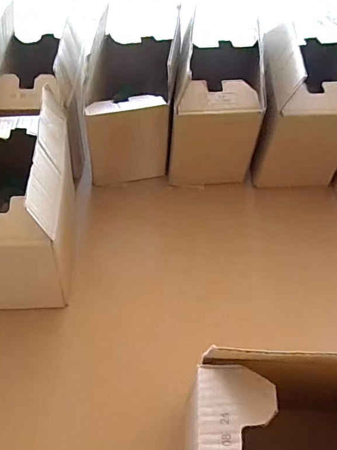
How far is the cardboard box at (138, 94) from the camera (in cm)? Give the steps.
Edges: (140, 3), (120, 184)
Real size ≈ 31.9 cm
Size in the image = sqrt((140 - 120)^2 + (184 - 3)^2) = 182 px
Focal length ≈ 400 px
Depth = focal length * real size / size in the image = 400 * 31.9 / 182 = 70.1 cm
